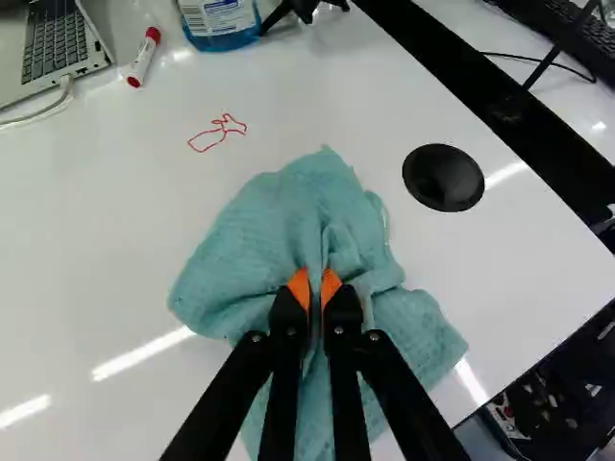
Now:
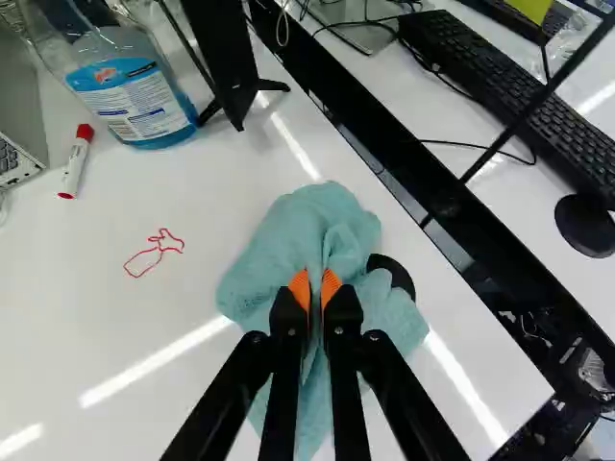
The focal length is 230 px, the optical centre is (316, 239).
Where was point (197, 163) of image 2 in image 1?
[259, 64]
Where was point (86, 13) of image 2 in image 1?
out of view
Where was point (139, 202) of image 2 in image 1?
[203, 92]
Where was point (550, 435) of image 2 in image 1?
[582, 420]
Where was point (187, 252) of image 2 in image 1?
[249, 135]
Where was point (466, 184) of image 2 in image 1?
[529, 91]
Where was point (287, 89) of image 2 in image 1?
[346, 8]
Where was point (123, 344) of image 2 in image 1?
[186, 204]
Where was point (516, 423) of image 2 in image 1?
[595, 304]
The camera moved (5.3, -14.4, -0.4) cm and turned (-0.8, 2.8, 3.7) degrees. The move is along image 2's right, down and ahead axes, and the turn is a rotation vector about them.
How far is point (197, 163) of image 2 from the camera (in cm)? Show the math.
In image 1: (259, 64)
Lens distortion: small
Corrected for the turn = (259, 64) rotated by (0.8, -2.8, -3.7) degrees = (235, 61)
Parallax in y = 61 - 163 = -102 px
Pixels from centre = 61 - 239 = -178 px
Depth = (focal length · move down - pixels from centre · move ahead) / parallax = (230 · (-14.4) - (-178) · (-0.4)) / (-102) = (-3312 - 71.2) / (-102) = -3383.2 / (-102) = 33.2 cm
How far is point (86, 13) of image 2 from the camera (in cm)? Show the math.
In image 1: out of view, so can't triangulate
Depth by eye ≈ 19.6 cm
